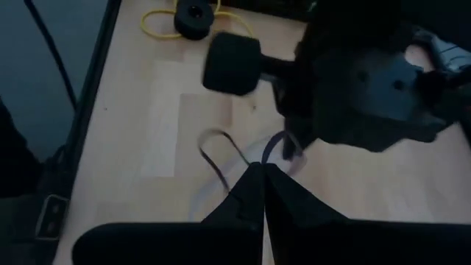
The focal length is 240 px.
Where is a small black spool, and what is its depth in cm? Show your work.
Pixel: (193, 19)
Endpoints: (174, 20), (213, 20)
Apparent span = 213 - 174 = 39 px
Actual span ~ 6.9 cm
Distance from the camera = focal length * actual span / apparent span = 240 * 6.9 / 39 = 42.5 cm
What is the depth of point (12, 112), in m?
0.309
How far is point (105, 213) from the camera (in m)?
0.289
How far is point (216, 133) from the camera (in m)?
0.370
